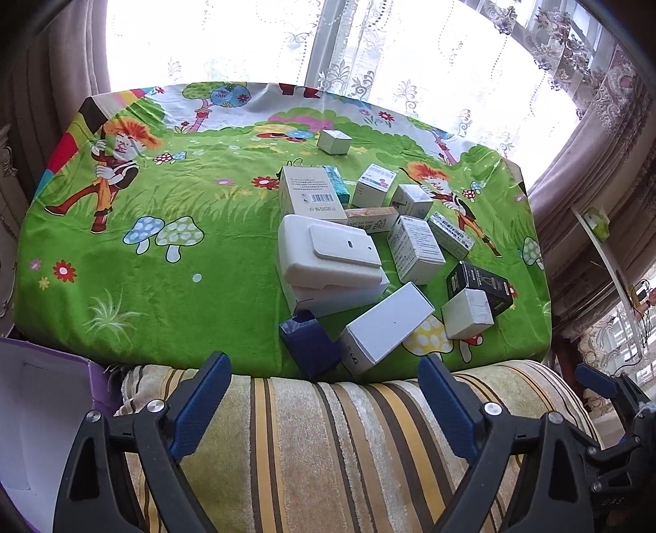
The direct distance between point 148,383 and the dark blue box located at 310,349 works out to 12.8cm.
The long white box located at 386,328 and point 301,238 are 9.5cm apart.
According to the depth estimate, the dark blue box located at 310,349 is 18.5cm from the camera.
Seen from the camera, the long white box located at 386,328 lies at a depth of 18.7cm.
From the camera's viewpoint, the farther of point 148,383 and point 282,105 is point 282,105.
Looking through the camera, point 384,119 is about 53.5cm away.
